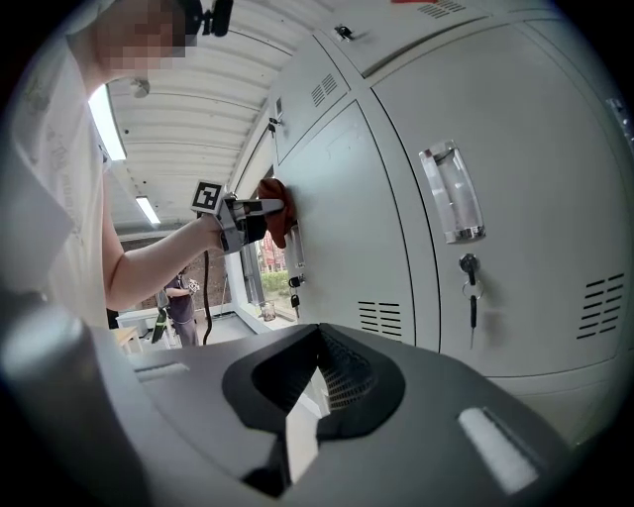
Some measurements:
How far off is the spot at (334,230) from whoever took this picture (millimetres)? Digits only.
218
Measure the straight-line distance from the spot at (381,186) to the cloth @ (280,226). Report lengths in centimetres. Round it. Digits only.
22
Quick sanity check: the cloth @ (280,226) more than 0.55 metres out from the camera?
nope
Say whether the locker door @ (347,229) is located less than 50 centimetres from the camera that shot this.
yep
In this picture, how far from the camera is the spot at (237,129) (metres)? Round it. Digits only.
1.50
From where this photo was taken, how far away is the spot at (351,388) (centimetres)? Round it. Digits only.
7
